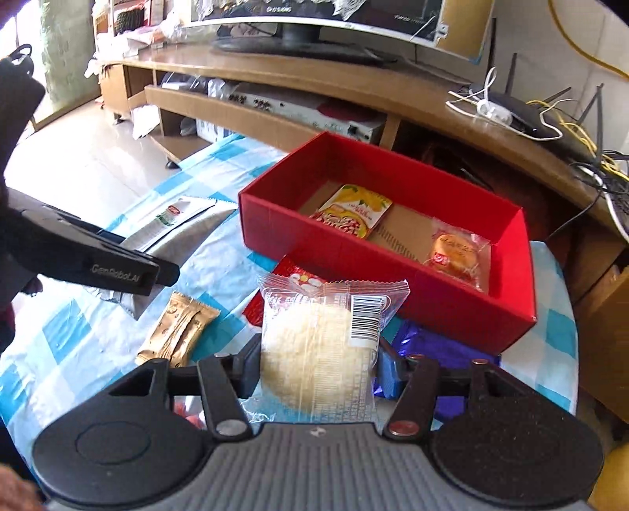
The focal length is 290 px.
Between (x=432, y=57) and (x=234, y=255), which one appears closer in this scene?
(x=234, y=255)

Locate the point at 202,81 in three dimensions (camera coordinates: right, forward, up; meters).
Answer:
(-0.279, 0.559, 0.463)

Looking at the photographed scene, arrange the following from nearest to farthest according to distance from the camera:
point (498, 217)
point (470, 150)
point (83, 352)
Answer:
point (83, 352)
point (498, 217)
point (470, 150)

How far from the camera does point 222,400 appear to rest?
67mm

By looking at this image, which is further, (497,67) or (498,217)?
(497,67)

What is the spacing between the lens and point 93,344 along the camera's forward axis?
8.26 inches

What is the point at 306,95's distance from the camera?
461mm

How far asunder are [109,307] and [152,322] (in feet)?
0.186

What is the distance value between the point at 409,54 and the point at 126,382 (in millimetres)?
846

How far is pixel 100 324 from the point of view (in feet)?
0.735

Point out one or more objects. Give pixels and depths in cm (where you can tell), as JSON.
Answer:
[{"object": "gold packet", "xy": [181, 330], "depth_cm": 21.3}, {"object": "yellow packet", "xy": [354, 210], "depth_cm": 33.5}, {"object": "clear-wrapped pale round cake", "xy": [319, 350]}, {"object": "red box", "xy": [452, 311], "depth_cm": 22.6}, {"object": "purple packet", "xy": [433, 350]}, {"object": "orange wrapped cake", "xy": [456, 252], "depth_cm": 29.6}]

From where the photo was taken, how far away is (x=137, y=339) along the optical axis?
0.223 meters

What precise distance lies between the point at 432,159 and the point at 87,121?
2028 millimetres

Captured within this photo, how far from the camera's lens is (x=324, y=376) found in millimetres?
113

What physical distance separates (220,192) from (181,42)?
857 mm

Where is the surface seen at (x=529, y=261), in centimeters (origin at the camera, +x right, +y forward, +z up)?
(21.0, 23.4, 1.2)

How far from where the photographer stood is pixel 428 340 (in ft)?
0.746

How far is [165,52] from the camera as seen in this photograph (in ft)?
2.010
